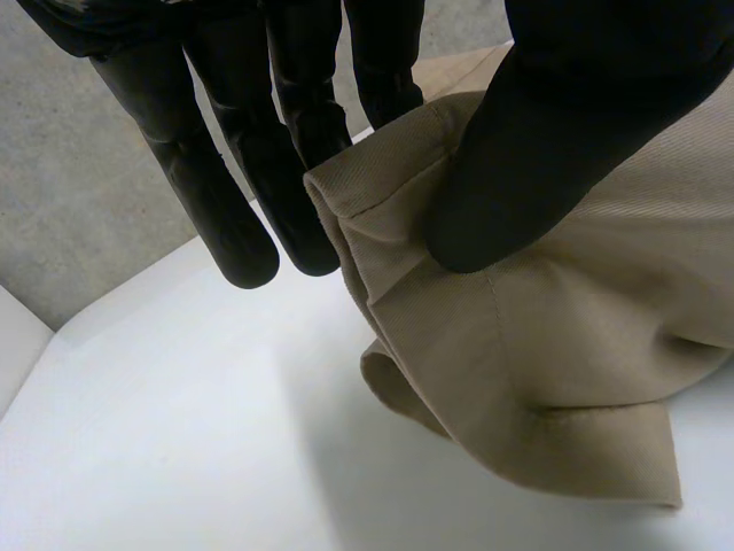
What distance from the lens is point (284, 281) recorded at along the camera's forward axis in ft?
1.221

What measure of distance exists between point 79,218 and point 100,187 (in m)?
0.051

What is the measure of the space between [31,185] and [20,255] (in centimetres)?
9.7

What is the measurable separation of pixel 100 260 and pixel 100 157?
0.140m

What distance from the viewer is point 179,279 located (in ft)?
1.709

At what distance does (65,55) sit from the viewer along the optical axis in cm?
52.6

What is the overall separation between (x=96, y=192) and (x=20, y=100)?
12.7 cm

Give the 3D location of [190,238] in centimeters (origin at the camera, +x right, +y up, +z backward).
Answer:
(-25.4, 5.9, -64.4)

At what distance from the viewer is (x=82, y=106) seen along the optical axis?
550 millimetres

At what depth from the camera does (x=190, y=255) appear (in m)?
0.581

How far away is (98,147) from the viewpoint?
57.1 centimetres

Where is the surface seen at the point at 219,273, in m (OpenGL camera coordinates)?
(-0.157, 0.006, -0.476)

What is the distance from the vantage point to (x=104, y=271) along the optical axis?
0.629 meters

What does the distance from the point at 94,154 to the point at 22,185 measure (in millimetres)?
95

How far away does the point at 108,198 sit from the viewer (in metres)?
0.596

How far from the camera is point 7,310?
567 millimetres

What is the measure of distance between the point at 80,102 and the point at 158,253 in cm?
20.9

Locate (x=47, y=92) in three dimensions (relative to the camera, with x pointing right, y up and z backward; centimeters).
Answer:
(-38.4, 22.4, -53.4)
